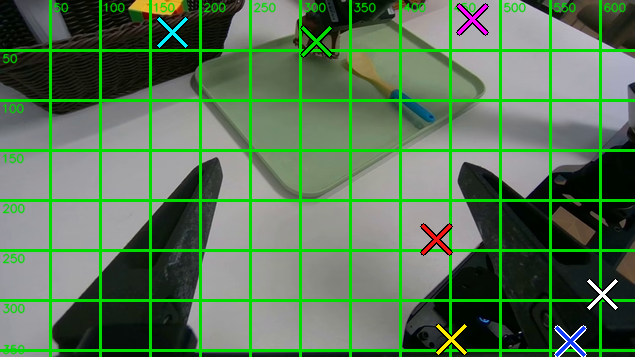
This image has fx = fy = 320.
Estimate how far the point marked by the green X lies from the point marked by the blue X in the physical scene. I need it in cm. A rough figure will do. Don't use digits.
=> Forty-four centimetres
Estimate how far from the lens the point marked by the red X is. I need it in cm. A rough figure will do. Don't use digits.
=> Thirty-four centimetres
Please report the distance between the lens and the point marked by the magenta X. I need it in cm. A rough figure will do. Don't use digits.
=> Sixty-six centimetres
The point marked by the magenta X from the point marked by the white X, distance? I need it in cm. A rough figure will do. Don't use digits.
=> Seventy-four centimetres
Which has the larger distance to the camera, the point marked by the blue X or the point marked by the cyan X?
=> The point marked by the cyan X
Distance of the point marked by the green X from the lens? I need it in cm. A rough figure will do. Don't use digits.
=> Forty-four centimetres
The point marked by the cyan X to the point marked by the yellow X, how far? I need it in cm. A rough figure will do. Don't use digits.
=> Fifty centimetres
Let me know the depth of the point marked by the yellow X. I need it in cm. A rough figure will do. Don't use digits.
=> Thirty-nine centimetres
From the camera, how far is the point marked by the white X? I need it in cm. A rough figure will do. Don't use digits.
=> Seven centimetres
